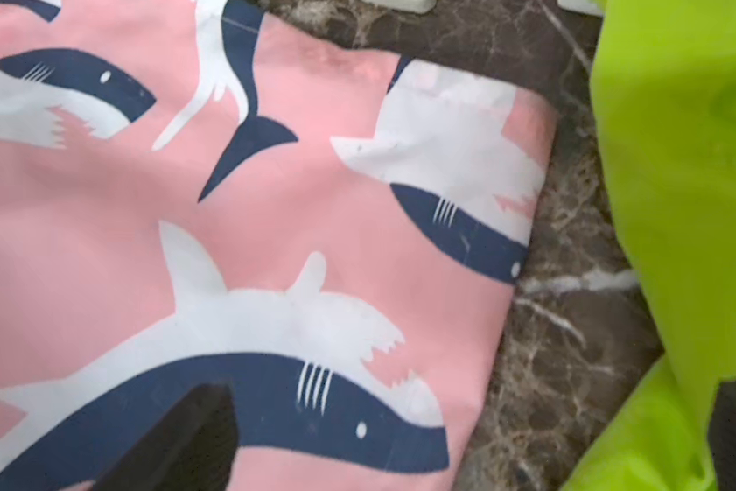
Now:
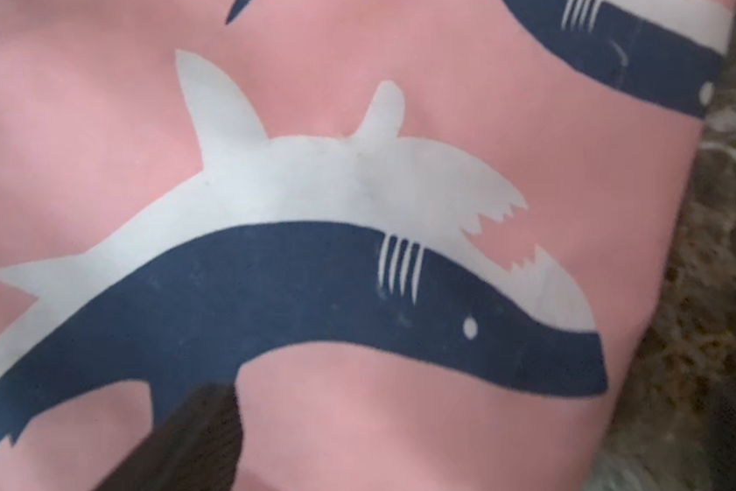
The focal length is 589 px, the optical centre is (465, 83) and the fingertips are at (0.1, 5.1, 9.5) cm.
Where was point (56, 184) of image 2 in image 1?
[52, 321]
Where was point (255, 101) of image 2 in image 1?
[219, 262]
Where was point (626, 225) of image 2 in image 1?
[465, 355]
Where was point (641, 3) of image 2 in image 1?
[478, 212]
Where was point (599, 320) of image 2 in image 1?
[446, 420]
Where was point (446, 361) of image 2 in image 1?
[342, 456]
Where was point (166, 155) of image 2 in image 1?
[146, 301]
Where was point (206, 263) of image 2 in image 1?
[166, 385]
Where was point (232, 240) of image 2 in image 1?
[189, 366]
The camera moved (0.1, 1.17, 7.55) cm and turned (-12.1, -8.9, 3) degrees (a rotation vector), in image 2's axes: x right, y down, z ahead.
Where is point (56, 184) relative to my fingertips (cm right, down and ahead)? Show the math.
Same point in image 1: (52, 321)
Lens distortion: small
Corrected for the turn = (52, 321) rotated by (12.1, 8.9, -3) degrees = (203, 188)
Disparity in x = 203 - 56 = 147 px
Pixels from centre = 203 - 465 = -262 px
Depth = (focal length × move right - pixels from centre × move ahead) / disparity = (589 × 0.1 - (-262) × 7.55) / 147 = (58.9 - (-1978.1)) / 147 = 2037 / 147 = 13.9 cm
Right of the camera ≈ -9.7 cm
Down from the camera ≈ 2.2 cm
From the fingertips = (right, down, depth) - fingertips = (-9.7, 2.2, 13.9) - (0.1, 5.1, 9.5) = (-9.8, -2.9, 4.4) cm
Between the fingers? no
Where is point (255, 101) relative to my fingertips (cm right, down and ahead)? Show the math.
Same point in image 1: (219, 262)
Lens distortion: small
Corrected for the turn = (219, 262) rotated by (12.1, 8.9, -3) degrees = (334, 136)
Disparity in x = 334 - 255 = 79 px
Pixels from centre = 334 - 465 = -131 px
Depth = (focal length × move right - pixels from centre × move ahead) / disparity = (589 × 0.1 - (-131) × 7.55) / 79 = (58.9 - (-989.05)) / 79 = 1047.95 / 79 = 13.3 cm
Right of the camera = (x - centre x) × depth / focal length = (255 - 465) × 13.3 / 589 = -4.7 cm
Down from the camera = (y - centre y) × depth / focal length = (101 - 83) × 13.3 / 589 = 0.4 cm
From the fingertips = (right, down, depth) - fingertips = (-4.7, 0.4, 13.3) - (0.1, 5.1, 9.5) = (-4.8, -4.7, 3.8) cm
Between the fingers? no
